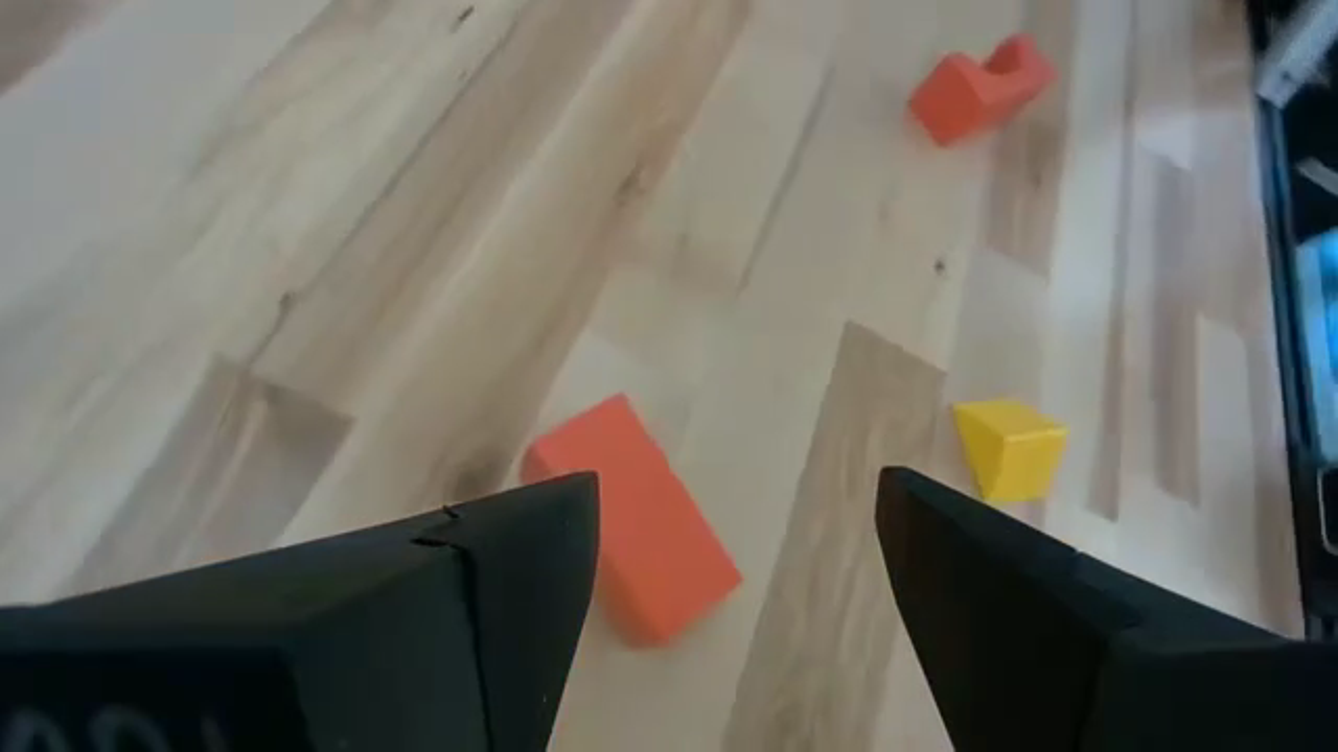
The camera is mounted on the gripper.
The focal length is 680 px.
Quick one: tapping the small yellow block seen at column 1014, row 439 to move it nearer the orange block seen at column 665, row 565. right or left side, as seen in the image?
Right

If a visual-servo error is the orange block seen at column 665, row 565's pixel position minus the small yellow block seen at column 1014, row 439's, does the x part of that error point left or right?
Left

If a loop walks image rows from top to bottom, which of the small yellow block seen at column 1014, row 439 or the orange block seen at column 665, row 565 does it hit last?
The orange block

